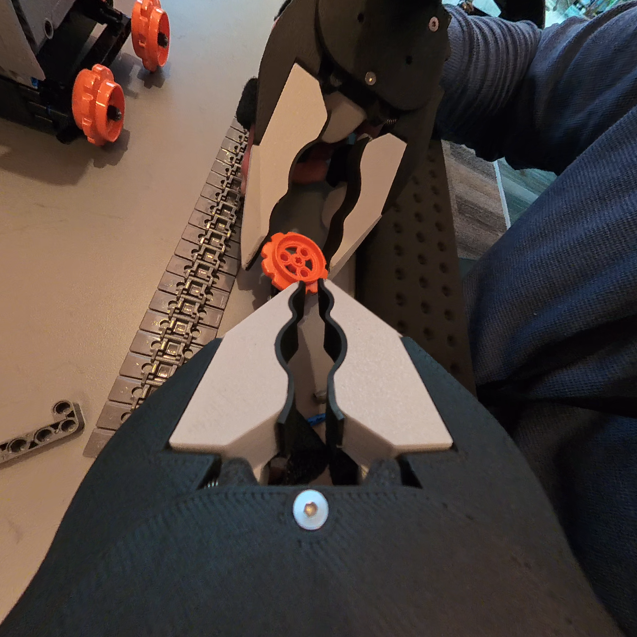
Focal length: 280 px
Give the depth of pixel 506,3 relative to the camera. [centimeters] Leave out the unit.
35.7
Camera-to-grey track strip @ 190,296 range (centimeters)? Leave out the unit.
16.0
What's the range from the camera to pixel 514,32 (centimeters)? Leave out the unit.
25.2
